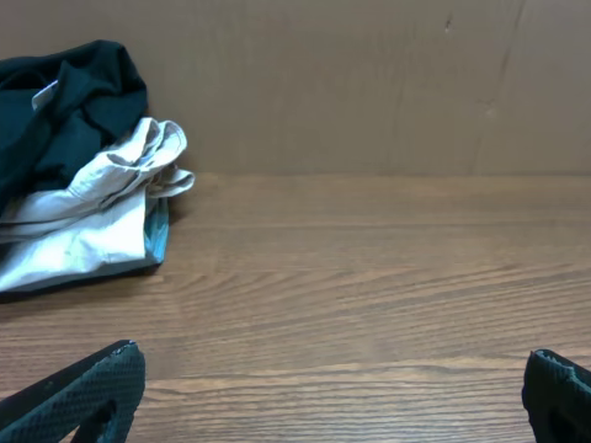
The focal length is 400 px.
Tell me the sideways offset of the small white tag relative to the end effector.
Maybe 9.6 in to the left.
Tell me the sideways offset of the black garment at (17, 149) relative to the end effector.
Maybe 9.1 in to the left.
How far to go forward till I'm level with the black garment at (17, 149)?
8.2 in in the pointing direction.
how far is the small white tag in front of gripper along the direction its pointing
10.6 in.
